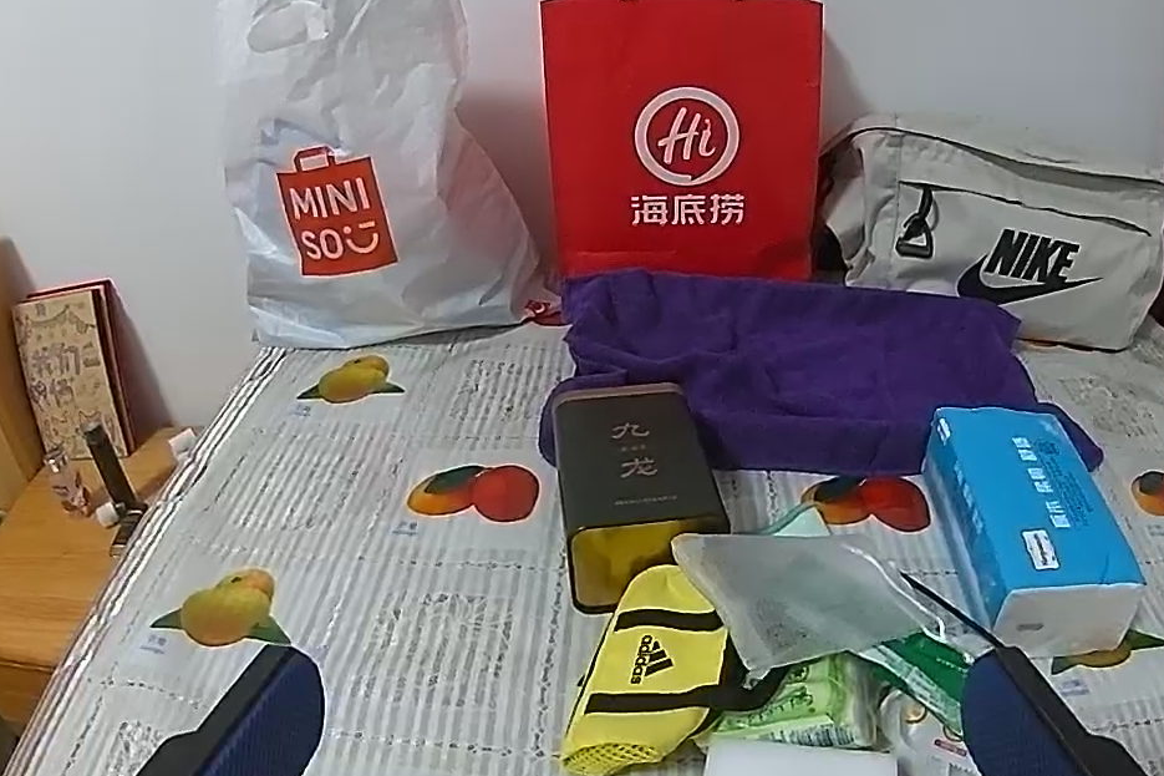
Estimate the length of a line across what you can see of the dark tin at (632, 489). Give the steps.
True span ≈ 7.9 cm
Edge pixels: (560, 503), (713, 475)
Span in pixels = sqrt((713 - 560)^2 + (503 - 475)^2) = 156 px
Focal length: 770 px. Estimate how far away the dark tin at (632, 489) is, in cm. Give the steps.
Distance from the camera = focal length * true span / span in pixels = 770 * 7.9 / 156 = 39.0 cm
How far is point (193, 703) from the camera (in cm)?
33.1
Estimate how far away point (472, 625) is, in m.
0.390
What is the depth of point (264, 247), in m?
0.563
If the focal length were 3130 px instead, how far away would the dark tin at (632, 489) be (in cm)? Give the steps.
Distance from the camera = focal length * true span / span in pixels = 3130 * 7.9 / 156 = 158.5 cm
